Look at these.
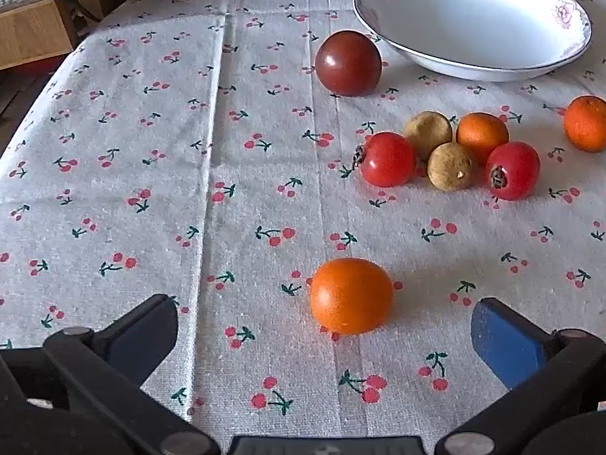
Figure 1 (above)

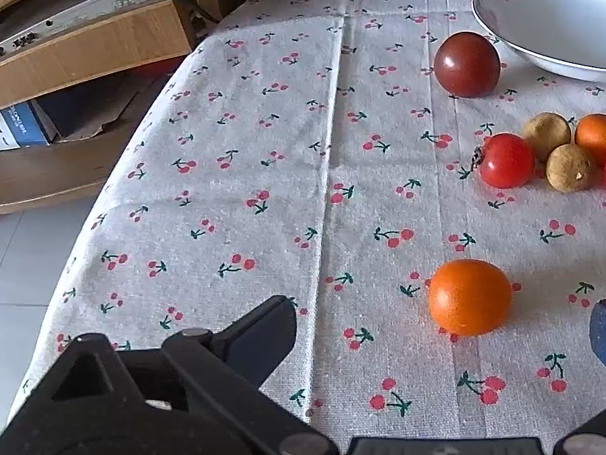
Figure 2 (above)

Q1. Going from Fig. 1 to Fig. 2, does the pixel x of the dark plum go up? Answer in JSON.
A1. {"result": "yes"}

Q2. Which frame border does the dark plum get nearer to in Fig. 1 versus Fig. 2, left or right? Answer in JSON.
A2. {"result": "left"}

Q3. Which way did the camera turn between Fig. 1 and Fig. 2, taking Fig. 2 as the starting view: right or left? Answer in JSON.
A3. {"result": "right"}

